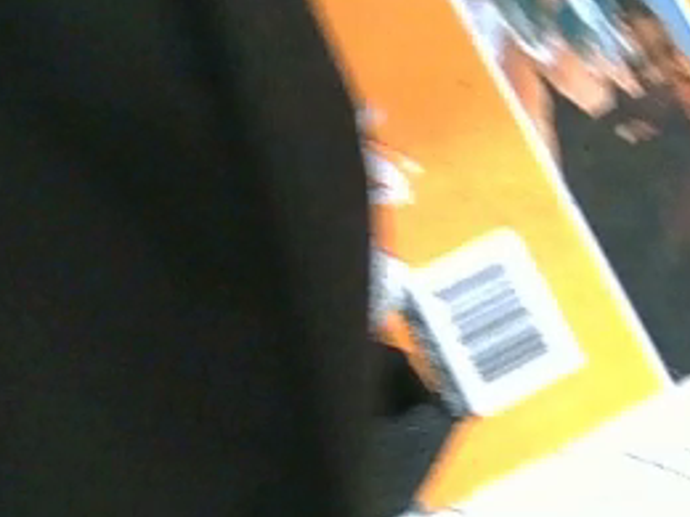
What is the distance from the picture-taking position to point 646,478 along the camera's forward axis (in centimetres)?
24.5

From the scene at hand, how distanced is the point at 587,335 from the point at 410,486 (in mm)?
55

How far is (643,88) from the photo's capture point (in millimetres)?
257

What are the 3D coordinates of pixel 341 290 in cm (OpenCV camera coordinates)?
(-0.1, 0.4, 14.5)

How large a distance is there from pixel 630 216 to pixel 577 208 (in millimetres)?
13

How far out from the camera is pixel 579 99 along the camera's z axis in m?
0.254

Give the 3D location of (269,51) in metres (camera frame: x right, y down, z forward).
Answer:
(-0.011, -0.030, 0.149)

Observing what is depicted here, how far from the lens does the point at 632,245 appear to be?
9.81 inches

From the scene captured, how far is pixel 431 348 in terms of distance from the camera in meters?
0.239

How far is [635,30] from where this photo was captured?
25.9cm

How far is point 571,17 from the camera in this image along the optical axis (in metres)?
0.258

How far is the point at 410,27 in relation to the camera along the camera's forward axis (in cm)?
25.2

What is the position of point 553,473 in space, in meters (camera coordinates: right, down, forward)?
(0.048, 0.050, 0.243)

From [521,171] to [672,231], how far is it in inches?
1.55

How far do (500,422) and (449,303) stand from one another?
30 millimetres

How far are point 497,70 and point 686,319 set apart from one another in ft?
0.246

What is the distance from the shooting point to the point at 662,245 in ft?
0.821
